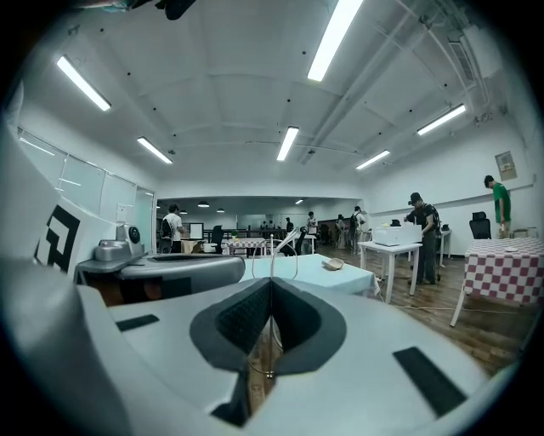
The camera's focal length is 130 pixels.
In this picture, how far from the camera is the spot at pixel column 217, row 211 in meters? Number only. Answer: 5.19
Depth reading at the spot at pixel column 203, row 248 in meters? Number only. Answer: 3.05
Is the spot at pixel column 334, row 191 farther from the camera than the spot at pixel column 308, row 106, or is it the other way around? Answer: spot at pixel column 334, row 191
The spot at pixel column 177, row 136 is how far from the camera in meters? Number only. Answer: 2.77
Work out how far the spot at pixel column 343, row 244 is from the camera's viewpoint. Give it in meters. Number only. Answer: 5.06
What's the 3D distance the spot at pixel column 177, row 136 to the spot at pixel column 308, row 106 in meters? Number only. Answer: 3.47
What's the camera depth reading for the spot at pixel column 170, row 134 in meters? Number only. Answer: 2.66
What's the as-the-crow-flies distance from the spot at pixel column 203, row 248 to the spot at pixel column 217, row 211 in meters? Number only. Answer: 2.43
